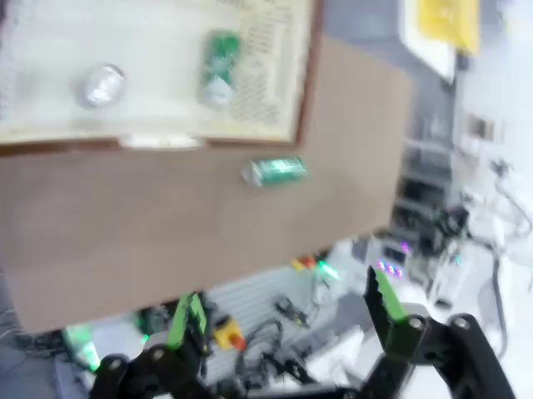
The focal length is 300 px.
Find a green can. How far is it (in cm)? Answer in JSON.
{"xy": [261, 172], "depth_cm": 58.0}
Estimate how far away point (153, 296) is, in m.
0.55
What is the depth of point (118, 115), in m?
0.42
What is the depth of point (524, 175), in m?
2.80
